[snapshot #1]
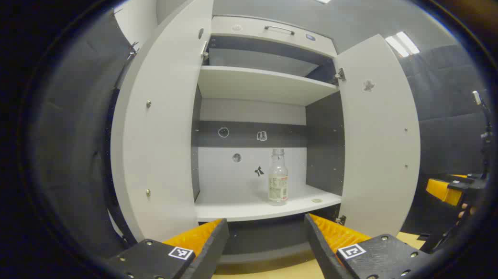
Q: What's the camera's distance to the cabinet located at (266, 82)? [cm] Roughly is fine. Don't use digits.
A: forty-seven centimetres
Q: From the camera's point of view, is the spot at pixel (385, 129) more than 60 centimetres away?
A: nope
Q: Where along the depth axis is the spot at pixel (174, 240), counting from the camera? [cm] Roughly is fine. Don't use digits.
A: nine centimetres
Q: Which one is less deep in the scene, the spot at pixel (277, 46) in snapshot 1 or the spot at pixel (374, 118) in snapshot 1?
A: the spot at pixel (374, 118) in snapshot 1
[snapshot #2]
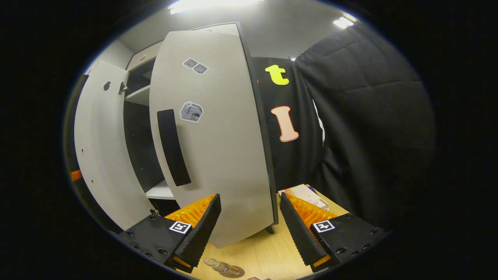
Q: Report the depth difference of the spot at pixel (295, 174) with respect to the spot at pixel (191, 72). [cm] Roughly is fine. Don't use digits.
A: seventy-two centimetres
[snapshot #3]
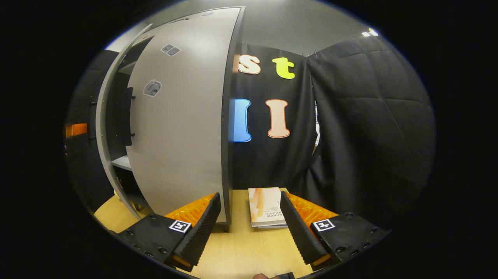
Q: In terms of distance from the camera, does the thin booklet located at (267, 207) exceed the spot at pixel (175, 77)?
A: yep
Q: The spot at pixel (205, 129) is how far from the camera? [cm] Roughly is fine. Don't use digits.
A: twenty-four centimetres
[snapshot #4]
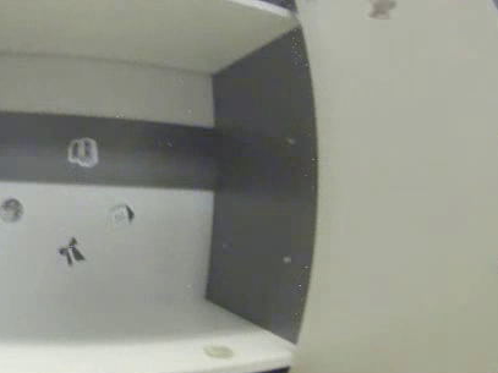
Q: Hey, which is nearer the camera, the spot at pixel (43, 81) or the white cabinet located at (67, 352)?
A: the white cabinet located at (67, 352)
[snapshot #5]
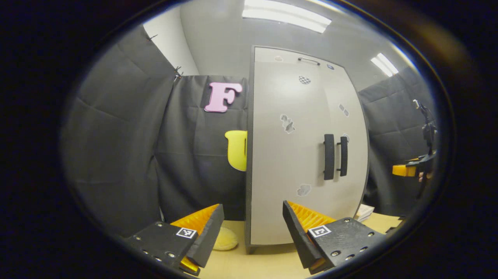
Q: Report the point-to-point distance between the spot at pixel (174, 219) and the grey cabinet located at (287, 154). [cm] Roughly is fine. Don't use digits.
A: one hundred two centimetres
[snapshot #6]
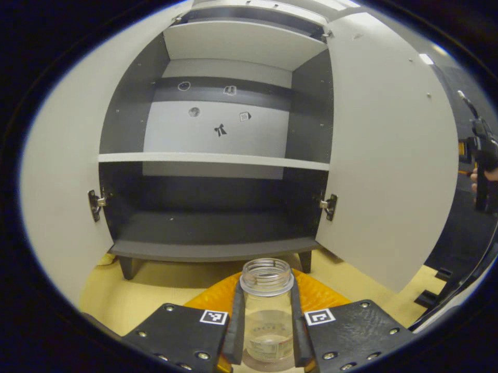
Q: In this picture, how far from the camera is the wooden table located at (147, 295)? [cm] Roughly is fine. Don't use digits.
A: twenty-five centimetres
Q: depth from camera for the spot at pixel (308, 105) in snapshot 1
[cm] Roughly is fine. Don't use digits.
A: sixty-nine centimetres
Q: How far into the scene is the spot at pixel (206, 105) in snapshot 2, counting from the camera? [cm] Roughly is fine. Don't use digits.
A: twenty-four centimetres
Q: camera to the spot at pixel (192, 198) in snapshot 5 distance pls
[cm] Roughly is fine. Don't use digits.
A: seventy-five centimetres
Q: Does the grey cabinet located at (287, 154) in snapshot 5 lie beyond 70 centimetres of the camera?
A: nope
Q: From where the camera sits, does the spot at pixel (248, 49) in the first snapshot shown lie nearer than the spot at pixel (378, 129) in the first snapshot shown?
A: nope
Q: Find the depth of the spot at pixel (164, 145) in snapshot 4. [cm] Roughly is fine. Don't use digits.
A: sixty-two centimetres
